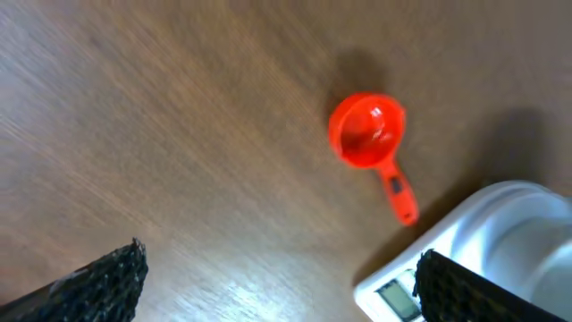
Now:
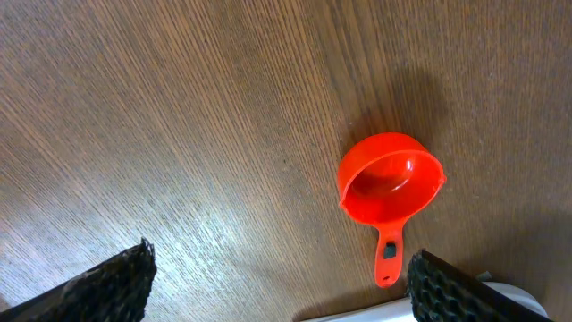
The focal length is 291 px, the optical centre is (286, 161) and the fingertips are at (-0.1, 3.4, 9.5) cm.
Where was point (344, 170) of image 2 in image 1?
[331, 135]
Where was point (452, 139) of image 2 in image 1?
[399, 87]
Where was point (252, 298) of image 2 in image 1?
[311, 277]
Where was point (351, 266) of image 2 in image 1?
[377, 217]
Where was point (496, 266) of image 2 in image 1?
[489, 171]
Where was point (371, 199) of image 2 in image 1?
[362, 151]
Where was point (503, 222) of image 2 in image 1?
[473, 133]
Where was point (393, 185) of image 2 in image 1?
[372, 134]
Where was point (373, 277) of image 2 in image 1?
[397, 219]
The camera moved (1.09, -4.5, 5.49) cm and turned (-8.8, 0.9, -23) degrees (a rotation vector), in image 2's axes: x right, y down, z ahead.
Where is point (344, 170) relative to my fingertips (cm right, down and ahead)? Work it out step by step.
Match in image 1: (331, 135)
Lens distortion: small
Without the rotation = (331, 135) rotated by (8.8, -0.9, 23) degrees = (343, 110)
Shift in y = 110 - 170 = -60 px
Pixels from centre = 110 - 161 = -51 px
Depth = (focal length * move down - pixels from centre * move ahead) / shift = (291 * (-4.5) - (-51) * 5.49) / (-60) = (-1309.5 - (-279.99)) / (-60) = -1029.51 / (-60) = 17.2 cm
Right of the camera = (x - centre x) * depth / focal length = (344 - 286) * 17.2 / 291 = 3.4 cm
Down from the camera = (y - centre y) * depth / focal length = (170 - 161) * 17.2 / 291 = 0.5 cm
From the fingertips = (right, down, depth) - fingertips = (3.4, 0.5, 17.2) - (-0.1, 3.4, 9.5) = (3.5, -2.9, 7.7) cm
Between the fingers? no
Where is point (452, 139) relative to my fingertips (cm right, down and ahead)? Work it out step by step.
Match in image 1: (399, 87)
Lens distortion: small
Without the rotation = (399, 87) rotated by (8.8, -0.9, 23) degrees = (428, 91)
Shift in y = 91 - 139 = -48 px
Pixels from centre = 91 - 161 = -70 px
Depth = (focal length * move down - pixels from centre * move ahead) / shift = (291 * (-4.5) - (-70) * 5.49) / (-48) = (-1309.5 - (-384.3)) / (-48) = -925.2 / (-48) = 19.3 cm
Right of the camera = (x - centre x) * depth / focal length = (452 - 286) * 19.3 / 291 = 11.0 cm
Down from the camera = (y - centre y) * depth / focal length = (139 - 161) * 19.3 / 291 = -1.5 cm
From the fingertips = (right, down, depth) - fingertips = (11.0, -1.5, 19.3) - (-0.1, 3.4, 9.5) = (11.1, -4.9, 9.8) cm
Between the fingers? no
